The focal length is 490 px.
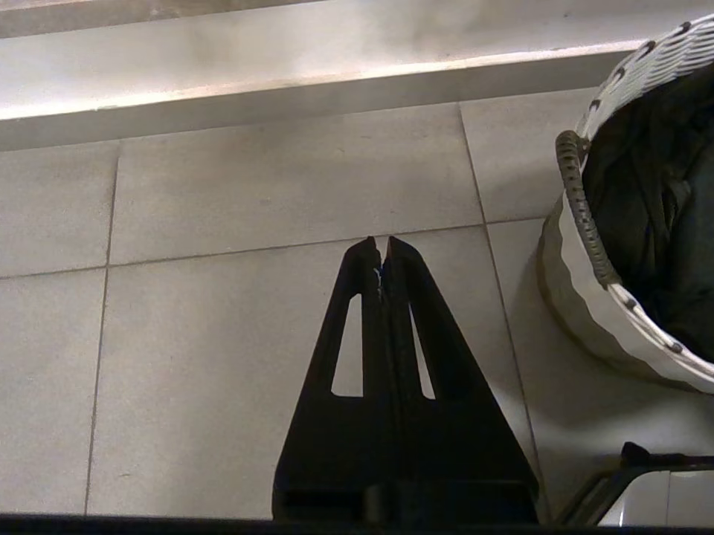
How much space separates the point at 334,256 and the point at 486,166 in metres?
0.281

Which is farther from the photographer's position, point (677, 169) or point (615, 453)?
point (615, 453)

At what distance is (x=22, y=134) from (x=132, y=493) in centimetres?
58.9

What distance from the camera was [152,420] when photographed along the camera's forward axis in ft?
2.152

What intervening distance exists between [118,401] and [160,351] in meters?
0.087

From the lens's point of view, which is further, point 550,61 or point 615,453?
point 550,61

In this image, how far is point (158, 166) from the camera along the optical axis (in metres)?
0.785

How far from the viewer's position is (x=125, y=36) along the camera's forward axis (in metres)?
0.635

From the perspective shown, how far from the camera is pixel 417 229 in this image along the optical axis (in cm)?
73.8

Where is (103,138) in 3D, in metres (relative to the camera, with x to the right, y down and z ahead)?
(-0.422, -0.216, 0.799)

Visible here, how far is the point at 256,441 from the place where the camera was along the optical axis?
2.120ft

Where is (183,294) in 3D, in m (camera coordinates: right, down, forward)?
(-0.255, 0.039, 0.713)

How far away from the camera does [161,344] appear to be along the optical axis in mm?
689

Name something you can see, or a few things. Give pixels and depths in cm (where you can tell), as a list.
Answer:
- raised step (233, 82): 73.9 cm
- basket (586, 311)

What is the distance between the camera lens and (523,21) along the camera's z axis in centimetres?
70.1

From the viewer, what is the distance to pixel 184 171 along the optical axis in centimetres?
78.0

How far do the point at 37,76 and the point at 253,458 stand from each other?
2.027 ft

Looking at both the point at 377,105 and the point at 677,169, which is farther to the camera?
the point at 377,105
